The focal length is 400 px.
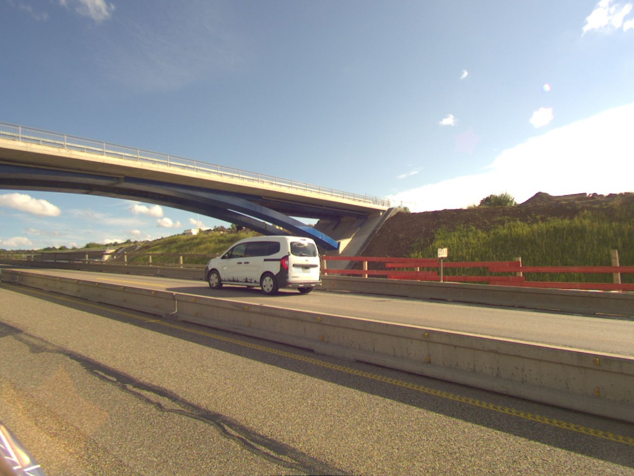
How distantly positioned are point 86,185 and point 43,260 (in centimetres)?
1234

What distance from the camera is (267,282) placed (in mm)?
11760

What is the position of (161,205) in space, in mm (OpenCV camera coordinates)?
(-16074, -3257, 40702)

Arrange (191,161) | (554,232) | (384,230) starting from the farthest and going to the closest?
(384,230) > (554,232) > (191,161)

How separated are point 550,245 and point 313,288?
118 feet

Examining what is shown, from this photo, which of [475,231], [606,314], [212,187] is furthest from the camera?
[475,231]

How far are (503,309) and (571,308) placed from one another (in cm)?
146

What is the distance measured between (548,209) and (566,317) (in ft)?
137

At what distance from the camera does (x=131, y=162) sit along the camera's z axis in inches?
1166

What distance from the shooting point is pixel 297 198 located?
4511cm

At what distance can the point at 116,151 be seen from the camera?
28.8 metres

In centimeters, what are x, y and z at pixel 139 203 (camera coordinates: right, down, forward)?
(-1787, -335, 3970)

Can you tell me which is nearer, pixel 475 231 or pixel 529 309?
pixel 529 309

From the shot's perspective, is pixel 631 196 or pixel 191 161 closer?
pixel 191 161

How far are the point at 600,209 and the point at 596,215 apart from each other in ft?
3.48

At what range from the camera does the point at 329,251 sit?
10.5 metres

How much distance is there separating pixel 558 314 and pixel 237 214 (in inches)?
1618

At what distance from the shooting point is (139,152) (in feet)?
98.9

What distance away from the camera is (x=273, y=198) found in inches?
1727

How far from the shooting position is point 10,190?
31186mm

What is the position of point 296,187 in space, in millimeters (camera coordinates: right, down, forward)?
(-2244, -5492, 44218)

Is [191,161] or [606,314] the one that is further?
[191,161]

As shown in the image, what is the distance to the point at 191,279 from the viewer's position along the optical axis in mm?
19680
